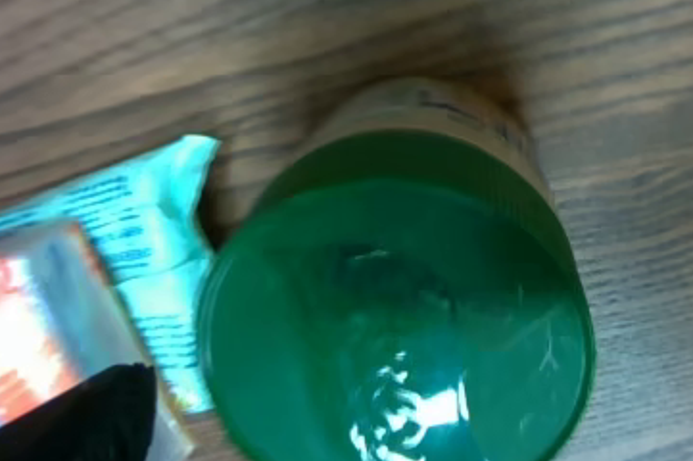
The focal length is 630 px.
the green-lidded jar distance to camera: 0.094 meters.
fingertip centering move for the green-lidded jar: Left 0.006 meters, up 0.007 meters.
